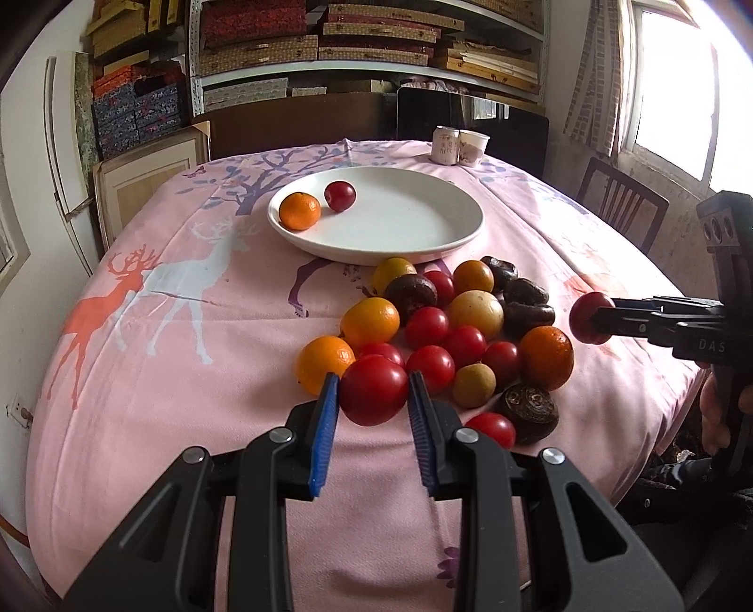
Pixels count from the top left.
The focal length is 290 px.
In image terms, the vertical direction the red tomato at (374, 400) must move to reach the paper cup at (473, 147) is up.
In distance from the camera, the red tomato at (374, 400) compared with the plum at (340, 196) is closer.
Measured against the paper cup at (473, 147), the plum at (340, 196) falls to the left in the image.
The answer for where the plum at (340, 196) is vertically in the image relative to the red tomato at (374, 400) is up.
The way the can at (446, 145) must go, vertically in the frame, to land at the red tomato at (374, 400) is down.
Looking at the image, the white plate at (405, 217) is positioned relative to the red tomato at (374, 400) in this vertical direction: up.
the depth move for the white plate at (405, 217) to reach the can at (446, 145), relative to the camera, is farther
the depth move for the plum at (340, 196) to reach the paper cup at (473, 147), relative to the camera, is farther
